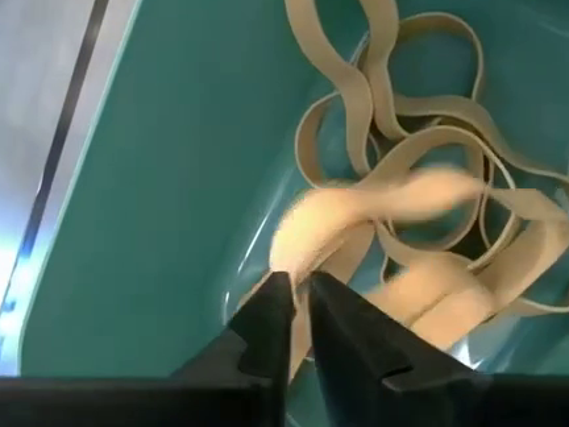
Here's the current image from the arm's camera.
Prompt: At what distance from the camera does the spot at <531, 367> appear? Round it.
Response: approx. 19 cm

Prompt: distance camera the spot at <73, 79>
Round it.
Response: approx. 163 cm

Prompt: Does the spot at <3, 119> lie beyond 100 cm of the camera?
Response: yep

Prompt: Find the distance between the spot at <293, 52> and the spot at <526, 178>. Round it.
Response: approx. 12 cm

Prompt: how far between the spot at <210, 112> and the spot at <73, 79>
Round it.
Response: approx. 172 cm

